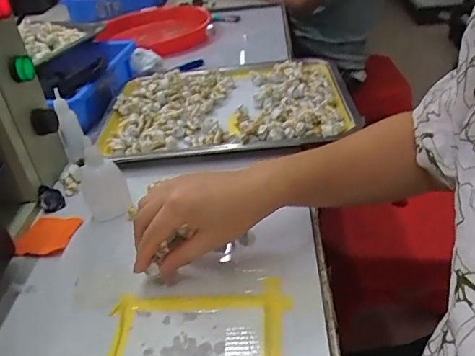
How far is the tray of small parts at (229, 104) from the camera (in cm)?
64.3
